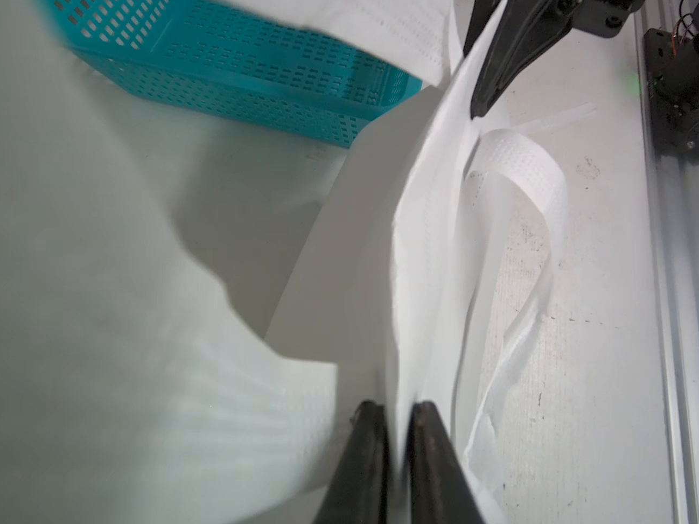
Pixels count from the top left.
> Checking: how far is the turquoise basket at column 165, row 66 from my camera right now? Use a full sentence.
The z-distance from the camera to the turquoise basket is 0.29 m.
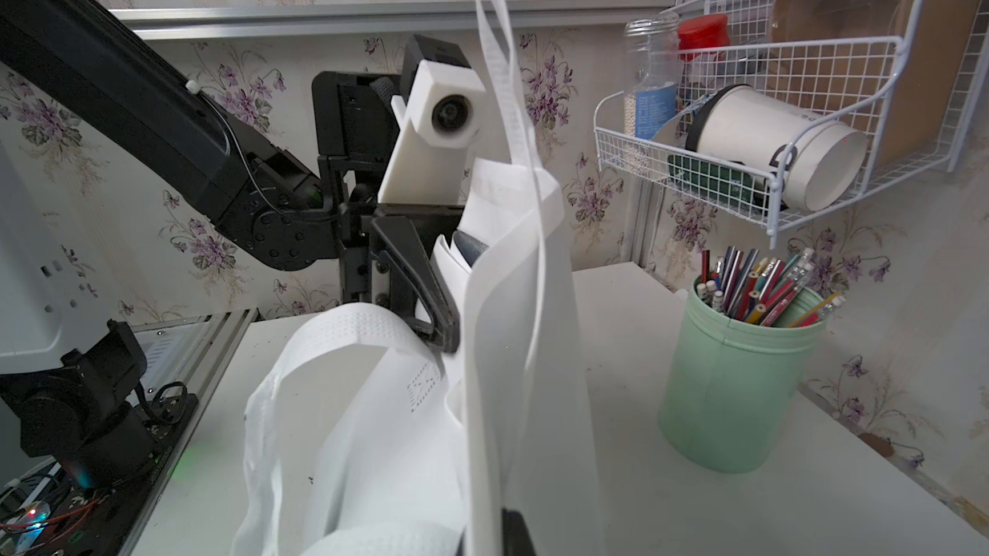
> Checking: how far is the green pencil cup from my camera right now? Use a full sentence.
The z-distance from the camera to the green pencil cup is 0.32 m.
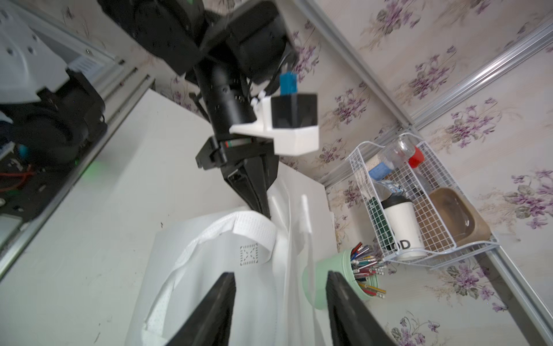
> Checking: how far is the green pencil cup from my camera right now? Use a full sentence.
The z-distance from the camera to the green pencil cup is 0.46 m.
